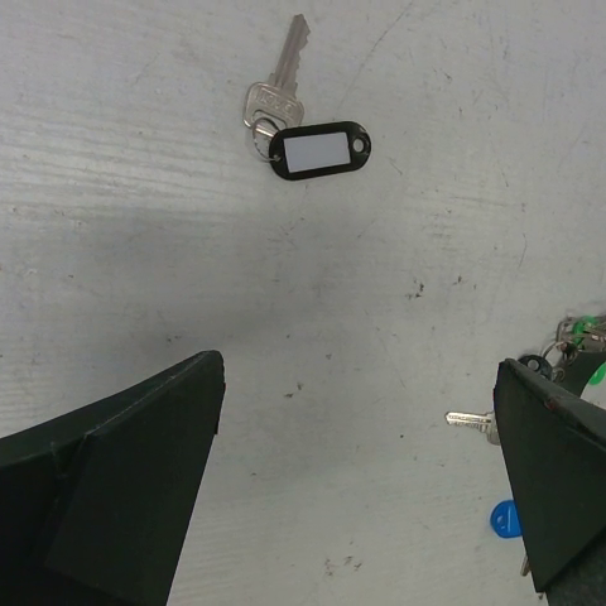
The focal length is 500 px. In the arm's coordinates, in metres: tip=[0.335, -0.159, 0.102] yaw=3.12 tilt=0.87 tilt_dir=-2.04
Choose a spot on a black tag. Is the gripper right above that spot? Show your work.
Black tag: pixel (304, 152)
Spot straight below the gripper: (279, 324)
Offset right in the image ~ 0.011 m
Offset up in the image ~ 0.076 m
Image right, in the arm's axes = (cos(yaw), sin(yaw)) = (cos(3.12), sin(3.12)) = (-1.000, 0.022)
Image up, in the arm's axes = (-sin(yaw), cos(yaw)) = (-0.022, -1.000)
Move = offset right * image right + offset up * image up = 0.011 * (-1.000, 0.022) + 0.076 * (-0.022, -1.000) = (-0.013, -0.076) m
Goal = tip + move = (0.335, -0.159) + (-0.013, -0.076) = (0.322, -0.235) m
Distance to move = sqrt((-0.013)**2 + (-0.076)**2) = 0.077 m
Lined up (within 0.02 m)? 0.077 >= 0.02, so no
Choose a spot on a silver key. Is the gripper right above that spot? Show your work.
Silver key: pixel (270, 100)
Spot straight below the gripper: (279, 324)
Offset right in the image ~ -0.003 m
Offset up in the image ~ 0.096 m
Image right, in the arm's axes = (cos(yaw), sin(yaw)) = (cos(3.12), sin(3.12)) = (-1.000, 0.022)
Image up, in the arm's axes = (-sin(yaw), cos(yaw)) = (-0.022, -1.000)
Move = offset right * image right + offset up * image up = -0.003 * (-1.000, 0.022) + 0.096 * (-0.022, -1.000) = (0.001, -0.096) m
Goal = tip + move = (0.335, -0.159) + (0.001, -0.096) = (0.336, -0.255) m
Distance to move = sqrt(0.001**2 + (-0.096)**2) = 0.096 m
Lined up (within 0.02 m)? 0.096 >= 0.02, so no
